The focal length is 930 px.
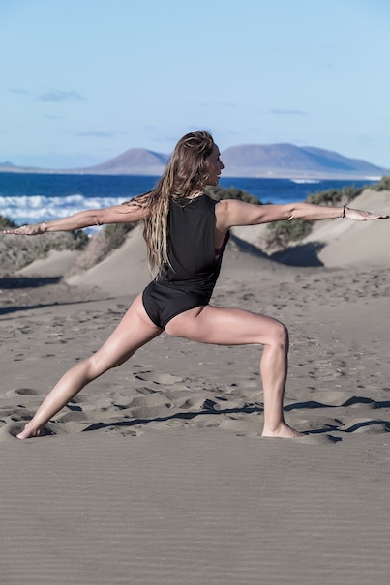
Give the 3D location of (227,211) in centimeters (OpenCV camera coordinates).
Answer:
(19, -46, 531)

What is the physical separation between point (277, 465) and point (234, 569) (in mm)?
1377

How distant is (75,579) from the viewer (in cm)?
388

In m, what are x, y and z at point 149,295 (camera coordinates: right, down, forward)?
(-0.27, 0.02, 5.50)

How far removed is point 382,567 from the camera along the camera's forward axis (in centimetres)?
400

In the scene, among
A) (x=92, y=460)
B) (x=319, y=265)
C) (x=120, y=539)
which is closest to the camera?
(x=120, y=539)

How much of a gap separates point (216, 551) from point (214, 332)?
161 centimetres

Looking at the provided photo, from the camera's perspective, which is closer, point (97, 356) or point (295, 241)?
point (97, 356)

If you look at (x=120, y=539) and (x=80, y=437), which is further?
(x=80, y=437)

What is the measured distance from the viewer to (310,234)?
26.7 meters

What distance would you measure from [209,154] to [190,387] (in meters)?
3.05

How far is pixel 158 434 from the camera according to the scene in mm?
6042

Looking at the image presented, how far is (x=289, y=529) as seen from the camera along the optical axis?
4400mm

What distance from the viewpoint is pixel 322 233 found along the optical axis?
26.0 m

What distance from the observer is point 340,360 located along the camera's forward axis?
9.35m

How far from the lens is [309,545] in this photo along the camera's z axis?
421 cm

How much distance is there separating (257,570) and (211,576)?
209 mm

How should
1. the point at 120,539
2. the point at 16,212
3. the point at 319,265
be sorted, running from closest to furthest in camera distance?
the point at 120,539
the point at 319,265
the point at 16,212

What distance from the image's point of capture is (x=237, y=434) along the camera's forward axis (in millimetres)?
6008

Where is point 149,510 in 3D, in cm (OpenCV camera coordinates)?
(-23, 108, 465)

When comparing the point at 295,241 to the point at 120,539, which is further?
the point at 295,241

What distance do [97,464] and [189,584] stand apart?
165 cm

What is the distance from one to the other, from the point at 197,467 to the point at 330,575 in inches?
60.1
